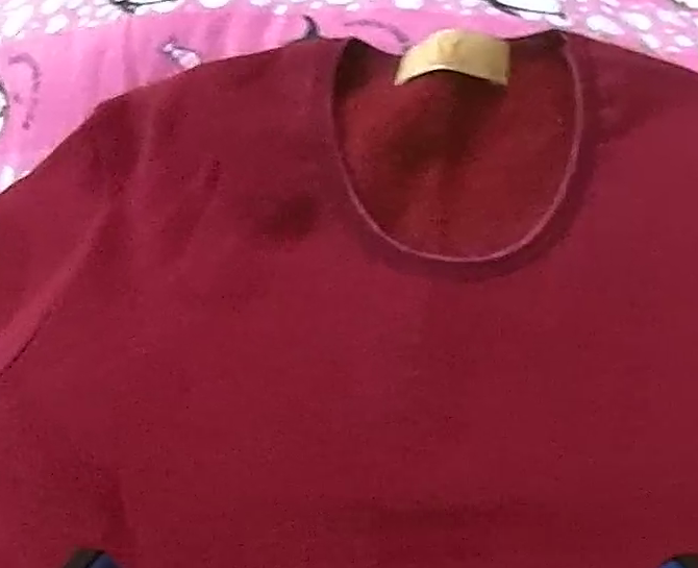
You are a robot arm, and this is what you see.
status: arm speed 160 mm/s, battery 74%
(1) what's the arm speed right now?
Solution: 160 mm/s
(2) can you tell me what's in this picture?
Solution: a dark red top with a round neckline and a yellowish tag at the collar is laid out on a pink patterned cloth.
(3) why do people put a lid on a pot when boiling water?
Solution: the lid keeps heat in, so the water boils faster.
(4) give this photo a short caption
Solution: red top on pink patterned fabric
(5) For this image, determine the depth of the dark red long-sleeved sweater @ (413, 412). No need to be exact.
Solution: Around 7 inches.
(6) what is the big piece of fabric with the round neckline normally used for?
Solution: wearing on the upper body
